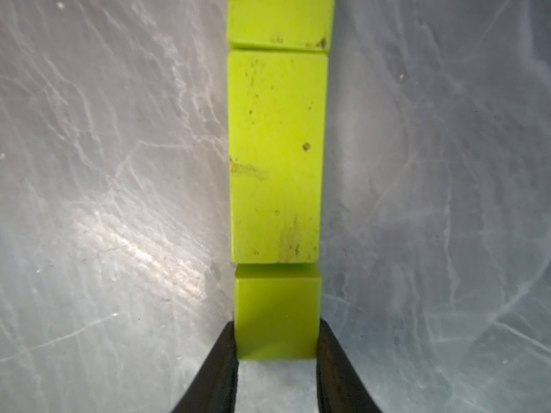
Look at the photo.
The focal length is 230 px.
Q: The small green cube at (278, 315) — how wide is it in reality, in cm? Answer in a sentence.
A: Width-wise, the small green cube at (278, 315) comes in at 3.0 centimeters.
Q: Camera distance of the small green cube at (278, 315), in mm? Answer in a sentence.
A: From where the picture was taken, the small green cube at (278, 315) is about 80 millimeters away.
